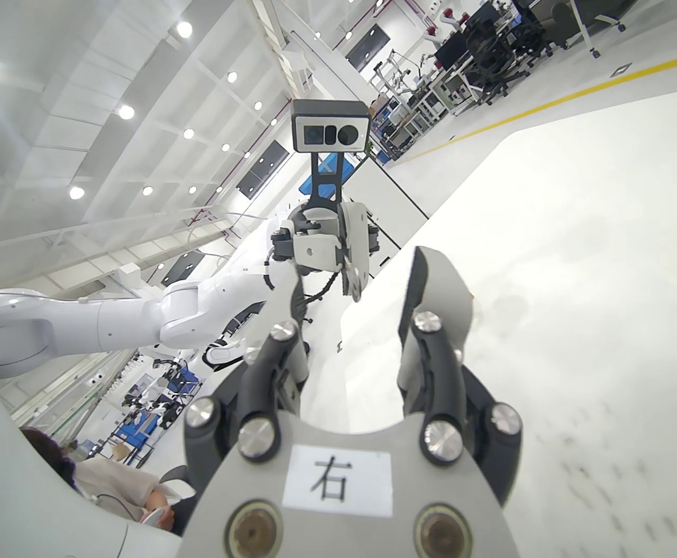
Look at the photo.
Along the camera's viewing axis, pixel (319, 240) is 16.5 centimeters out.
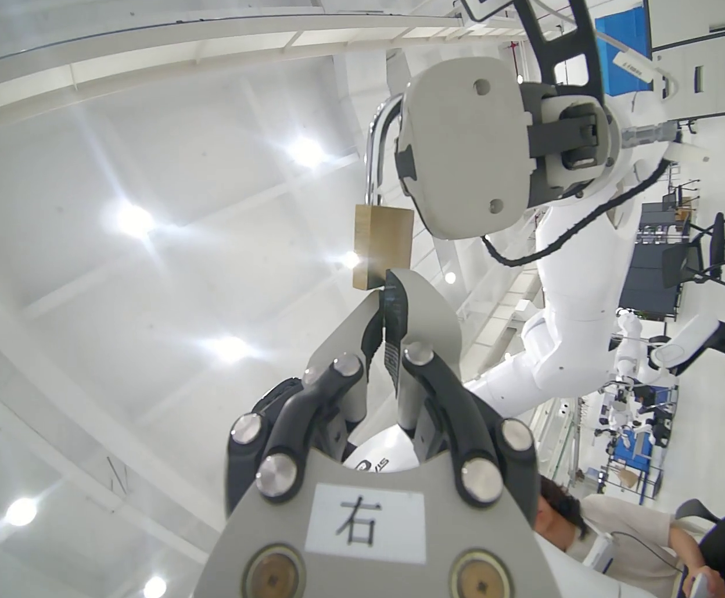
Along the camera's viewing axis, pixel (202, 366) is 305.0 centimeters out.
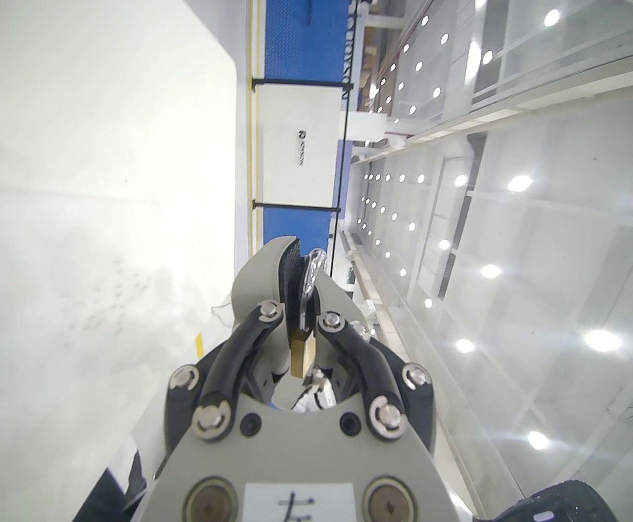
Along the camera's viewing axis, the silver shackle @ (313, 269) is 12.0 centimeters out.
